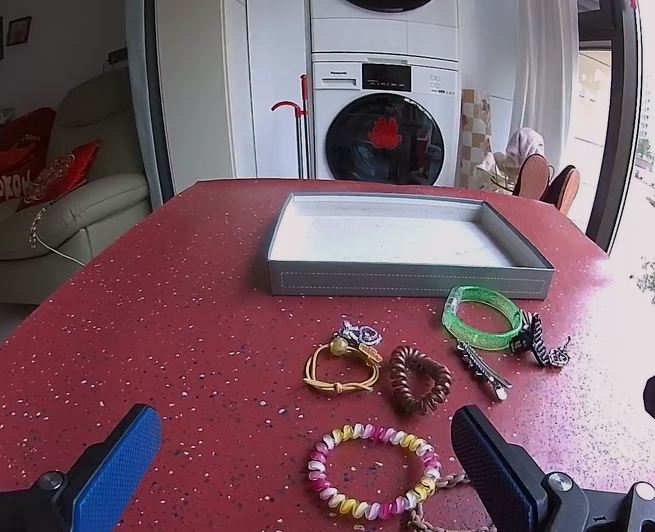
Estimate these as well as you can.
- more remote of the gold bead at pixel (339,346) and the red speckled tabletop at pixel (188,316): the red speckled tabletop
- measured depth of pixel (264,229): 0.46 metres
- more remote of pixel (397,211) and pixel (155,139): pixel (155,139)
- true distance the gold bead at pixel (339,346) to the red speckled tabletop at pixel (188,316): 0.14 metres
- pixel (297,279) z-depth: 0.31 metres
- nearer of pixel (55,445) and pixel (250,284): pixel (55,445)
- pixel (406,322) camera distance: 0.29 metres
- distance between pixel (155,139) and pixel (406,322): 1.24 metres
